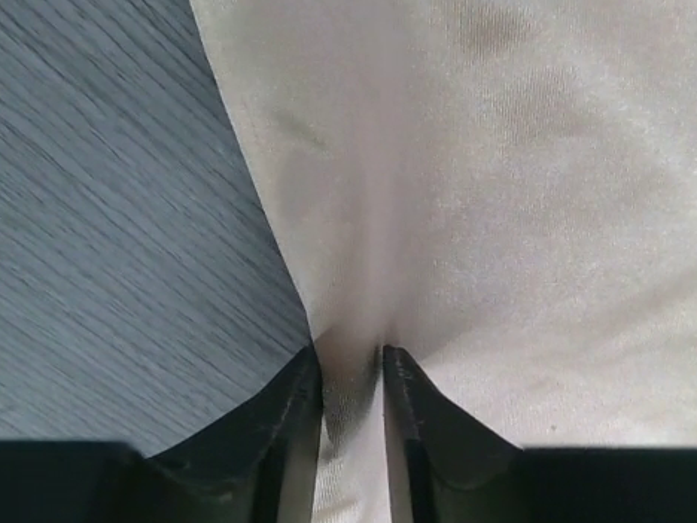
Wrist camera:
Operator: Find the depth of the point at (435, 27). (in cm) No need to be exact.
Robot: about 12cm
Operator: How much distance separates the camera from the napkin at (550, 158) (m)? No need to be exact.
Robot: about 0.13m
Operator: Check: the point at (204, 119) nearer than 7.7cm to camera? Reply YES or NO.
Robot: NO
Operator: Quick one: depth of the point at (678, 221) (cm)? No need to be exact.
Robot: about 14cm
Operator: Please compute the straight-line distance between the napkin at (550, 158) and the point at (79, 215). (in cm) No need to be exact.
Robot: about 11cm
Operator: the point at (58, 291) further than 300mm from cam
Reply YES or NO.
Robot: NO
